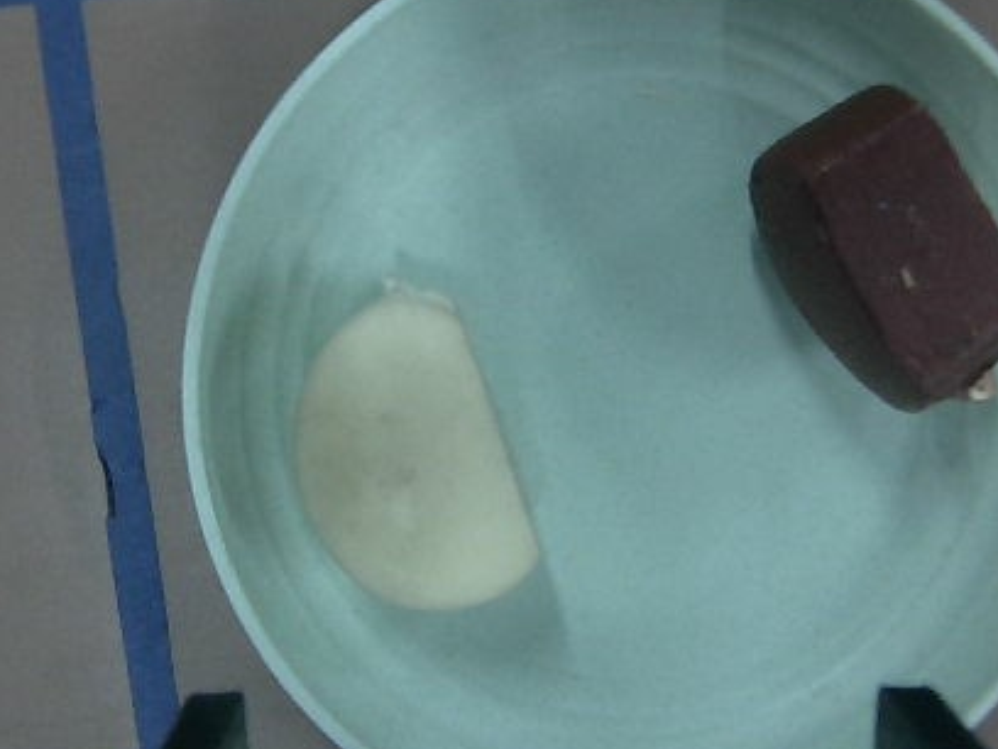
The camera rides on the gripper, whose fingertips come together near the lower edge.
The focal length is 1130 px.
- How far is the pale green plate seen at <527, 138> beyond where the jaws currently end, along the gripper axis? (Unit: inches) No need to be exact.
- 4 inches
